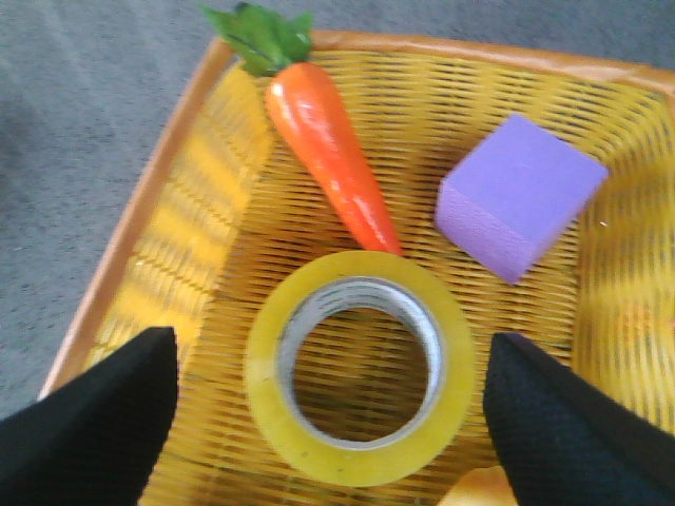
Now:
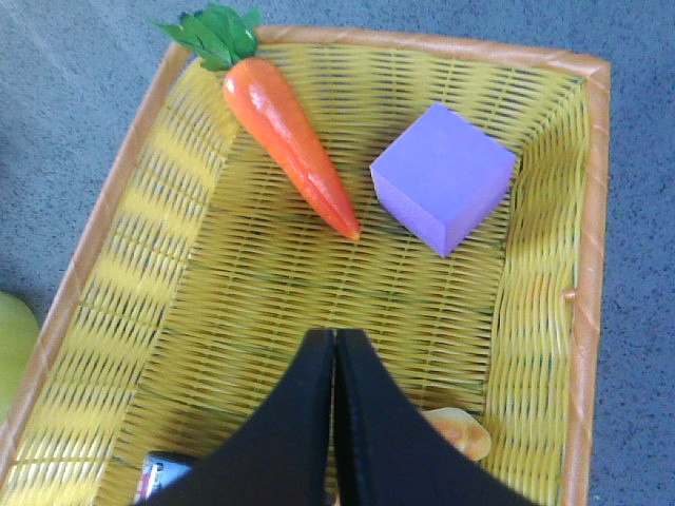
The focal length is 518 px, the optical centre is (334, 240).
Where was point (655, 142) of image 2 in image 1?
out of view
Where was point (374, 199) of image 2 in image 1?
[429, 222]
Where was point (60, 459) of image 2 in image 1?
out of view
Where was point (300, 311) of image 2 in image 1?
[346, 349]
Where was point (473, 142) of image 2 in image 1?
[557, 157]
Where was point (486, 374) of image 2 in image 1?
hidden
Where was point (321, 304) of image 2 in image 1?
[371, 340]
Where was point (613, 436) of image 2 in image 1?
out of view
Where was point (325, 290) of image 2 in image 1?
[376, 324]
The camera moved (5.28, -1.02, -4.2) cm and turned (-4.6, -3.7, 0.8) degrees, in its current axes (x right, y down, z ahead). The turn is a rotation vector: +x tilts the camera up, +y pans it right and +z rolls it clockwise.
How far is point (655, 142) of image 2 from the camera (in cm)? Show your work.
In image 1: out of view, so can't triangulate
Estimated depth ≈ 36.4 cm
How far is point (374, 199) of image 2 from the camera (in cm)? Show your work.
In image 1: (429, 222)
Lens distortion: small
Corrected for the turn = (429, 222) rotated by (4.6, 3.7, -0.8) degrees = (464, 178)
Shift in x = 464 - 374 = 90 px
Pixels from centre = 464 - 334 = 130 px
Depth = (focal length · move right - pixels from centre · move ahead) / shift = (518 · 5.28 - 130 · (-4.2)) / 90 = (2735.04 - (-546)) / 90 = 3281.04 / 90 = 36.5 cm
